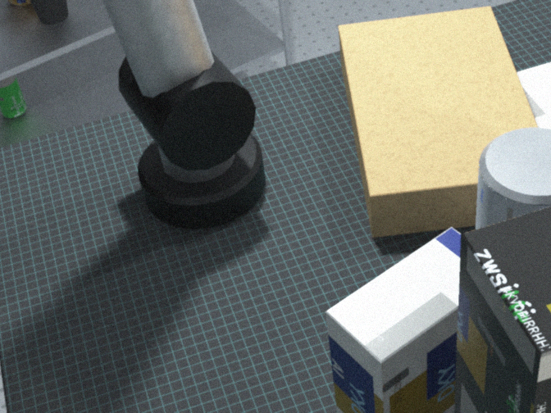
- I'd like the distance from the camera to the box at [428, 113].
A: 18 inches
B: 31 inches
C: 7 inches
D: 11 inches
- B
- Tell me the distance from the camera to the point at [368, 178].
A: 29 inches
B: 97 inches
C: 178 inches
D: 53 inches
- A
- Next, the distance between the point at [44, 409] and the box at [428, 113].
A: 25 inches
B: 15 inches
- B
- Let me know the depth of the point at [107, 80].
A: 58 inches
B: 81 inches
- B
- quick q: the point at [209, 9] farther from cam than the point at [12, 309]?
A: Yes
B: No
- A
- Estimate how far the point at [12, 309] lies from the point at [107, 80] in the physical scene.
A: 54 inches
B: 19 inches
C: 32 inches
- A
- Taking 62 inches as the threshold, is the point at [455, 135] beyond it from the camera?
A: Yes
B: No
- B
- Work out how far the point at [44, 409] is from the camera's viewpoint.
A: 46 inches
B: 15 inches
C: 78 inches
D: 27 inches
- D
